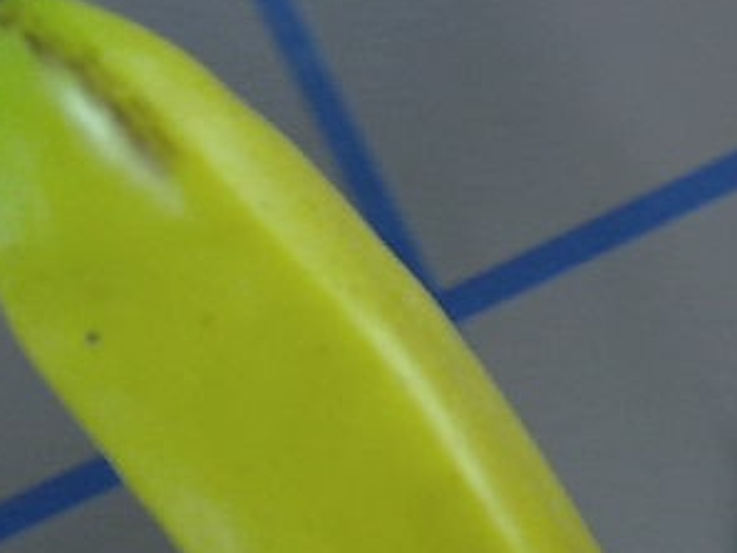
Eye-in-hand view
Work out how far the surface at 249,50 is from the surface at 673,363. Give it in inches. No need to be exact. About 6 inches, straight-line.
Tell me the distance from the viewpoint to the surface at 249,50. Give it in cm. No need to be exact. Around 33 centimetres.
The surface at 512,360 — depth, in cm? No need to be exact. About 32 centimetres from the camera.
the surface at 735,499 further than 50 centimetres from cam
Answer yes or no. no
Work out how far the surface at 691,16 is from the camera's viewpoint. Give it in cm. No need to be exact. Roughly 31 centimetres.
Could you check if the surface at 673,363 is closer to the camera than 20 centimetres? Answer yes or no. no
